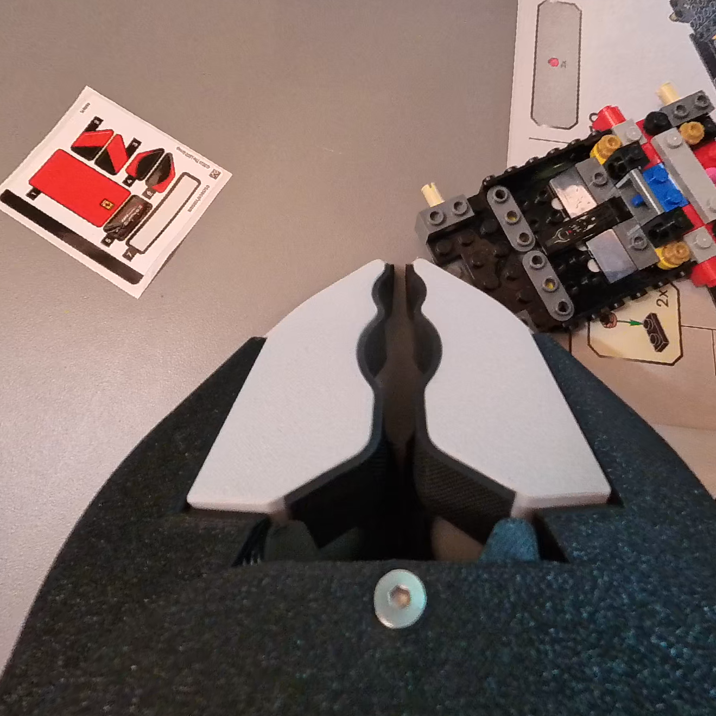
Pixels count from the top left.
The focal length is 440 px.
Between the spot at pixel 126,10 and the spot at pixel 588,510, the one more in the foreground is the spot at pixel 588,510.
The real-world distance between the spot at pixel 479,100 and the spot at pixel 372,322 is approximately 11 centimeters.
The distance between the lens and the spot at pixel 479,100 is 15 centimeters.
